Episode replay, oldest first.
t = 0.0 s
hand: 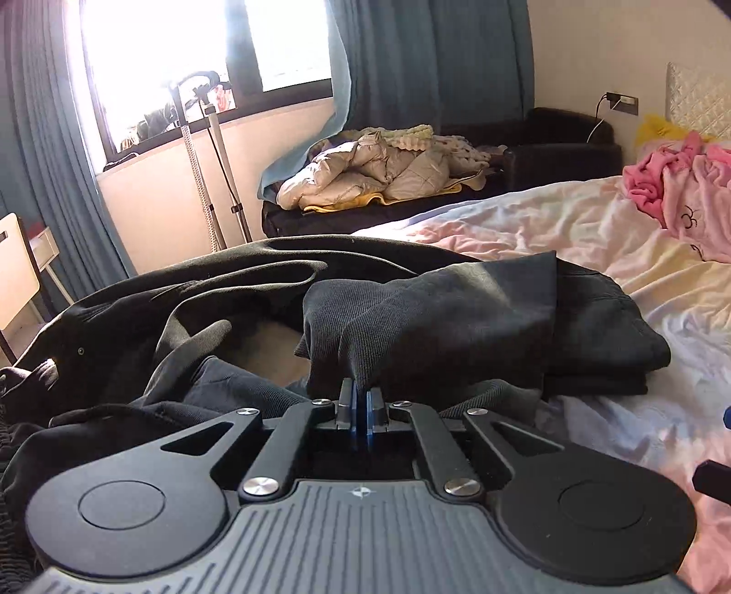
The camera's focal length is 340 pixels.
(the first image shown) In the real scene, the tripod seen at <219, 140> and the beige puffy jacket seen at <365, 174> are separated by 22.1 inches, point to point.
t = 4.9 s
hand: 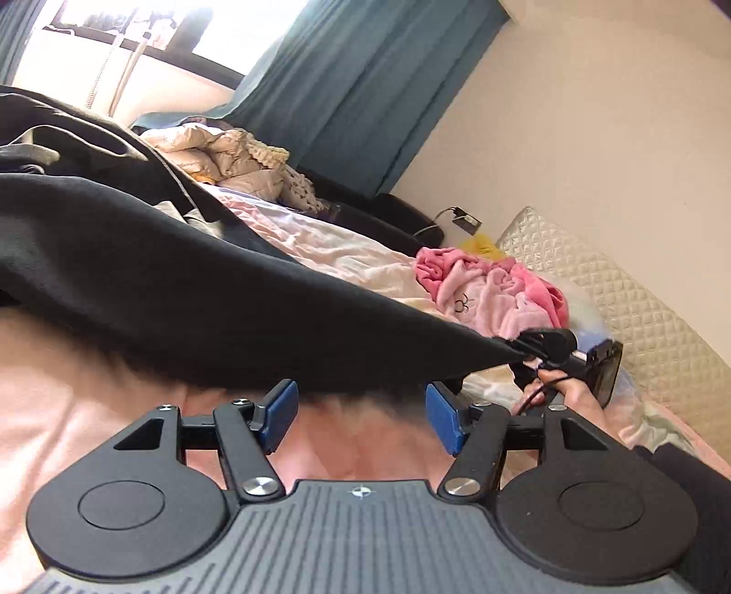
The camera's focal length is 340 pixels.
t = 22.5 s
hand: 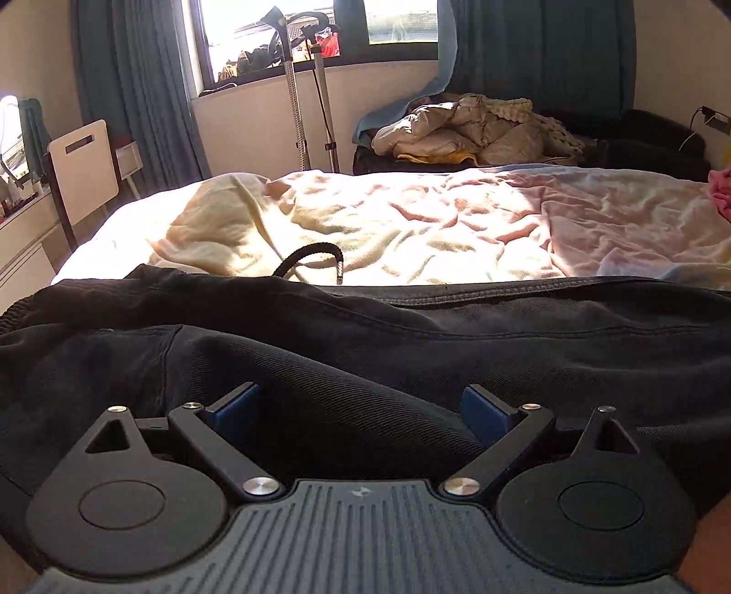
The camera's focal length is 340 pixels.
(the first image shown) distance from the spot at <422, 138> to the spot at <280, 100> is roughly 30.2 inches
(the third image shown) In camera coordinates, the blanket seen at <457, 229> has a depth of 15.6 inches.
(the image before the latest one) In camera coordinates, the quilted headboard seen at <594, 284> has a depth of 43.5 inches.
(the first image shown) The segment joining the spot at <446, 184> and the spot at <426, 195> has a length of 4.8 inches.
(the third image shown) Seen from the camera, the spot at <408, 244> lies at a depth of 14.4 inches.
